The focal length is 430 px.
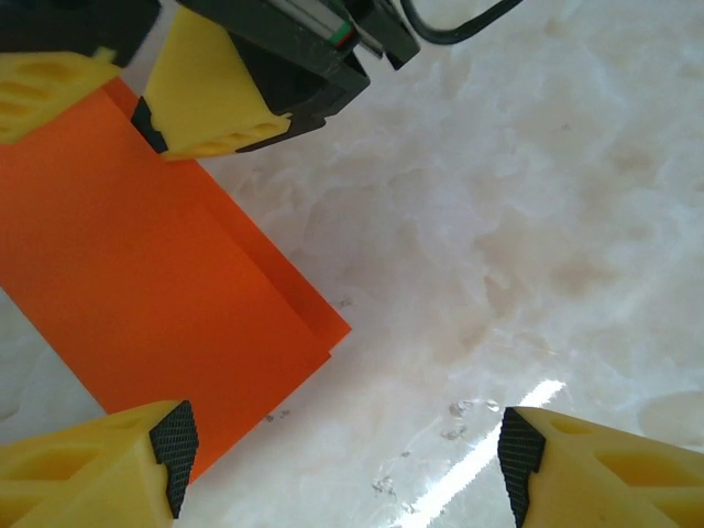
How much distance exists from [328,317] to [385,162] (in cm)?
8.0

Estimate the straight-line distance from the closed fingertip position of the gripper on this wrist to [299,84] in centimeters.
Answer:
9.2

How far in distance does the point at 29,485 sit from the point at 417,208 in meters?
0.176

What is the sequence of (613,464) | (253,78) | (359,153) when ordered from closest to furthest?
(613,464) < (253,78) < (359,153)

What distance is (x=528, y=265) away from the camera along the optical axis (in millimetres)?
205

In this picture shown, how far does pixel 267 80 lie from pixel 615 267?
18.3 cm

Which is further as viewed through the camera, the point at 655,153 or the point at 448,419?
the point at 655,153

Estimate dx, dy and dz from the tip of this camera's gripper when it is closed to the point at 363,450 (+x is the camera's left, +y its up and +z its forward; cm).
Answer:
(-0.7, -4.4, 9.1)

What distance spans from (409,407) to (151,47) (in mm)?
210

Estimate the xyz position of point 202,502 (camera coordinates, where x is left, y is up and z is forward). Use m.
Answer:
(0.058, -0.096, 0.176)

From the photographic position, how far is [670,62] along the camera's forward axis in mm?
233

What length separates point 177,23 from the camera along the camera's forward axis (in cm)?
13.9

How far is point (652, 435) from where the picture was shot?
0.196 meters

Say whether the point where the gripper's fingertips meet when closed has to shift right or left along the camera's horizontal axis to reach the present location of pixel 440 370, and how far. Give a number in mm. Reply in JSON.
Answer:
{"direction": "right", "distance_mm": 42}

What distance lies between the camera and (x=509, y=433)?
0.294 ft

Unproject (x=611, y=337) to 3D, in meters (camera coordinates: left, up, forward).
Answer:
(-0.126, -0.033, 0.202)

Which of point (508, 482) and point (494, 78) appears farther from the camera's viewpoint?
point (494, 78)

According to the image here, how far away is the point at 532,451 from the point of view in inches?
3.14

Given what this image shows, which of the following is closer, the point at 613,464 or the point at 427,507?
the point at 613,464

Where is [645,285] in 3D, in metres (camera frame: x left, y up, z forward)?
(-0.146, -0.009, 0.208)

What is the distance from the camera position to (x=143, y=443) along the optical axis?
7.3 cm

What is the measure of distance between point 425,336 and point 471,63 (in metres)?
0.142

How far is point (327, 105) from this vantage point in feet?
0.425

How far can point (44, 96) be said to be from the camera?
0.090 m

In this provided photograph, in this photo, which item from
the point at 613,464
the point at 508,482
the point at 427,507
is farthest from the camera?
the point at 427,507

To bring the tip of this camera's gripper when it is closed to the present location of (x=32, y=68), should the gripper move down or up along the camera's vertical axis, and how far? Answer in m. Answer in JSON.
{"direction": "up", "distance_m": 0.071}

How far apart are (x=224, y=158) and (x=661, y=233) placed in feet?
0.714
